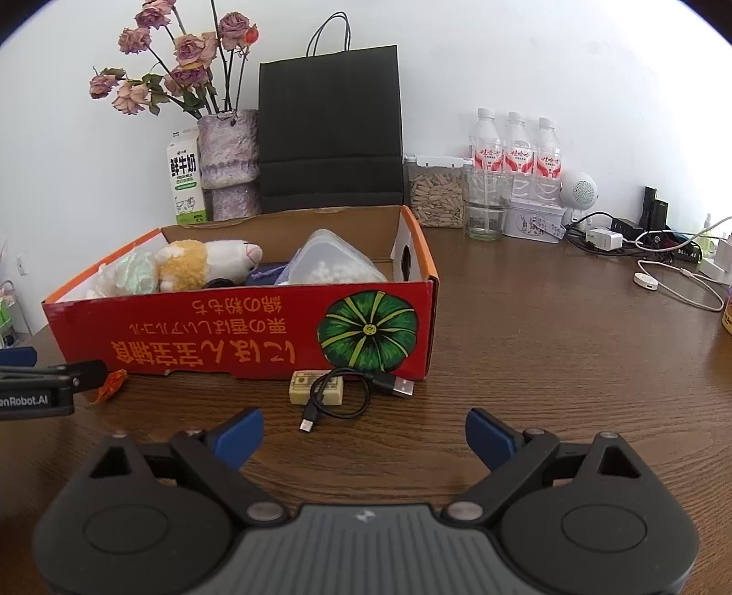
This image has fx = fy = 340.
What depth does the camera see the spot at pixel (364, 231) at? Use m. 0.387m
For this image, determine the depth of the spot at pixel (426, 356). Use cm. 20.8cm
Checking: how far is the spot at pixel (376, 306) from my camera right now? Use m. 0.188m
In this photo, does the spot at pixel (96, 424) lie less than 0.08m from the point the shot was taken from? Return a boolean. false
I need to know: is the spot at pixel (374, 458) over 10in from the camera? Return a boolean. false
